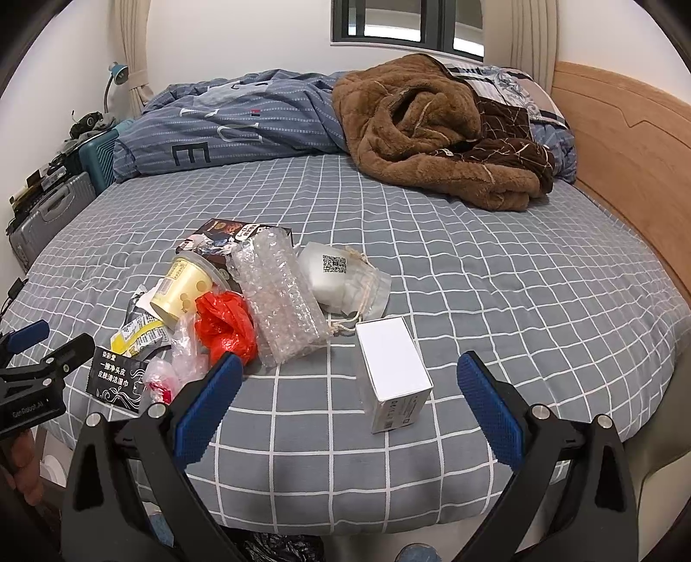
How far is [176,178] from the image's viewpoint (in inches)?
27.81

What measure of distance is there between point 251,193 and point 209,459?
0.562 m

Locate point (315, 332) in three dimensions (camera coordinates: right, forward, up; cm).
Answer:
(-3.3, 22.9, -4.5)

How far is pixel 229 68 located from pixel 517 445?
1.400m

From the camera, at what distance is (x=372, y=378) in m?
0.172

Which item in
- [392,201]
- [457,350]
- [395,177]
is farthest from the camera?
[395,177]

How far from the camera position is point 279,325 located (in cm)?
23.6

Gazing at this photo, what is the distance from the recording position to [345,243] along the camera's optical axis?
0.405m

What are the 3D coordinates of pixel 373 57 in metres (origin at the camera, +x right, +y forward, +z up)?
(0.093, 0.840, 0.960)

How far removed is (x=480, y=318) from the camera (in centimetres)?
30.2

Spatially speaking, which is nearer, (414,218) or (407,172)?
(414,218)

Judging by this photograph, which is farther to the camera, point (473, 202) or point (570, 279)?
point (473, 202)

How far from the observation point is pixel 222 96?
0.723 meters

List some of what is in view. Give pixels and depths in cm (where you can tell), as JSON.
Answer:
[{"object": "blue striped duvet", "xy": [242, 121], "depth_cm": 68.2}, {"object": "white box", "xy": [393, 374], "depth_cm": 17.3}, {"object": "wooden headboard", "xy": [635, 160]}, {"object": "drawstring pouch", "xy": [346, 277], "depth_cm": 29.4}, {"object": "brown fleece blanket", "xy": [436, 130], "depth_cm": 60.0}]

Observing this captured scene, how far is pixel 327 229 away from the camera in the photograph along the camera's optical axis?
0.437 meters

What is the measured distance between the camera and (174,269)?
24.1 cm

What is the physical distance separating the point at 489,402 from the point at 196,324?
233 millimetres

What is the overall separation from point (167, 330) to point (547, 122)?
129.8 cm
